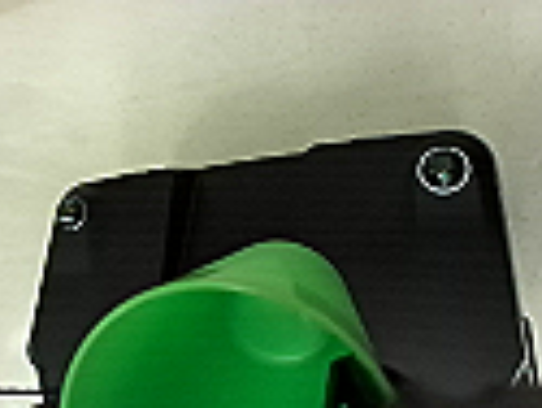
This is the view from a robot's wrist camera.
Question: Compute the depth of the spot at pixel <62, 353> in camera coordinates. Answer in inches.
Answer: 23.5

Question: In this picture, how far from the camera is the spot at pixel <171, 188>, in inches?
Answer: 23.0

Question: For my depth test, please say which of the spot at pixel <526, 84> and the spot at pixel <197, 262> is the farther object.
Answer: spot at pixel <526, 84>

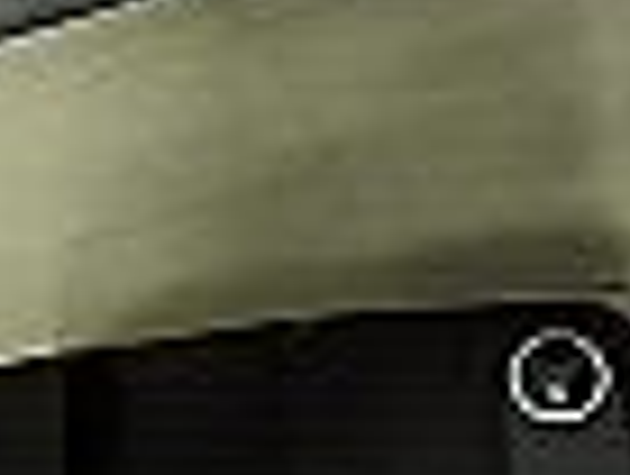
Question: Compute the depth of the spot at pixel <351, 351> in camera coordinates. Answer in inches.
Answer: 21.7

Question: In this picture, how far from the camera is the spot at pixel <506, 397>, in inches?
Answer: 20.0

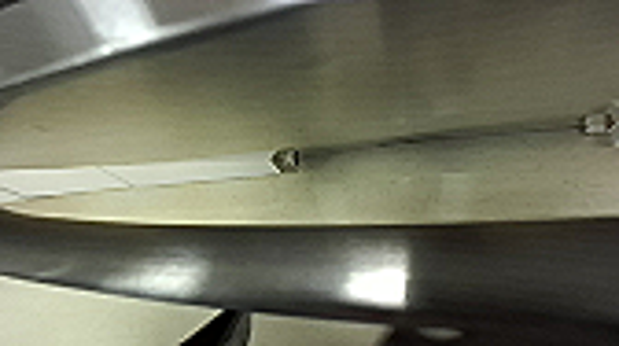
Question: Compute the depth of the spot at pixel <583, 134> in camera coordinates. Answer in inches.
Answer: 27.3

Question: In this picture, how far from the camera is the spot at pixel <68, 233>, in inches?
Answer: 4.6

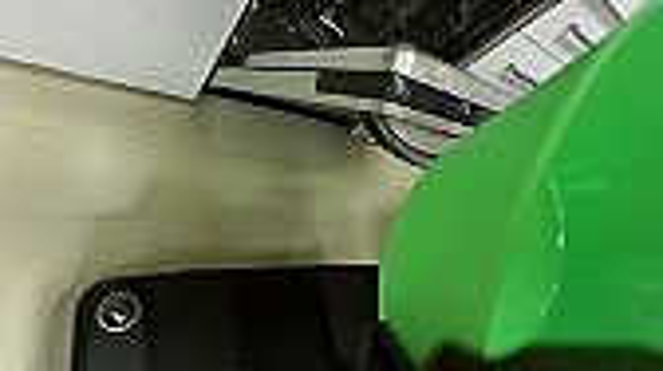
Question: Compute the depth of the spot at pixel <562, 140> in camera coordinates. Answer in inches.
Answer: 5.9

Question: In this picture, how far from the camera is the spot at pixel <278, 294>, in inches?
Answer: 28.4

